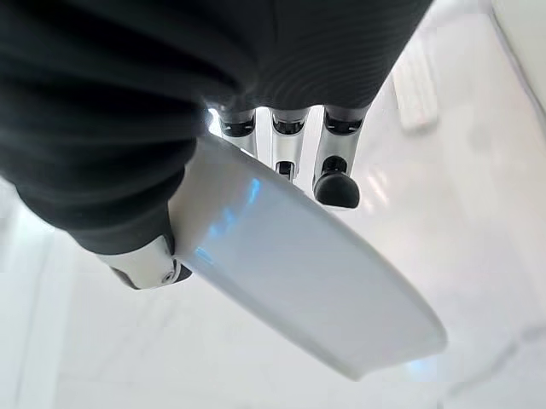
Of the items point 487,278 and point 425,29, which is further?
point 425,29

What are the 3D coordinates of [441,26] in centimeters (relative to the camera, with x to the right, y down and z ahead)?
(40.7, -43.1, 60.3)

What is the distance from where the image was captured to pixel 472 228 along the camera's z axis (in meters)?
0.52

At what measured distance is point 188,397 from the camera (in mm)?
534

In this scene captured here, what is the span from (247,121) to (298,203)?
2.63 inches

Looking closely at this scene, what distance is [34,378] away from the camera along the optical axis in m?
0.62

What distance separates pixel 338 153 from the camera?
13.6 cm

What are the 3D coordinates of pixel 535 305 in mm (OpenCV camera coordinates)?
(458, 146, 445)

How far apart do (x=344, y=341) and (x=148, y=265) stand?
8.4cm

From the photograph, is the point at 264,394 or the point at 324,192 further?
the point at 264,394

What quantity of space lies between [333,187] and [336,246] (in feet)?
0.13

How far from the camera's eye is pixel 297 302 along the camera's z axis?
10.6cm

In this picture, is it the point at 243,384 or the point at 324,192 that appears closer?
the point at 324,192

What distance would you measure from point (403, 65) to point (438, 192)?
1.062 feet

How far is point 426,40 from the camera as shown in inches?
24.24

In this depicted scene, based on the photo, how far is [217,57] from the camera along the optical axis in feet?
0.18

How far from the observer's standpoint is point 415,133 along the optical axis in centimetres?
60.6

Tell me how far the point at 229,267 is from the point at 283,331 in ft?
0.12

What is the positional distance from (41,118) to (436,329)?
0.14 meters

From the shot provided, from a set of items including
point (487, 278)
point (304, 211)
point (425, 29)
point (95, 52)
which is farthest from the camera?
point (425, 29)

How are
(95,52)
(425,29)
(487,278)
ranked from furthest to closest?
(425,29) > (487,278) > (95,52)

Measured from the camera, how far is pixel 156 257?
0.09 metres

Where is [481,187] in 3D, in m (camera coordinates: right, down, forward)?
(0.427, -0.059, 0.523)
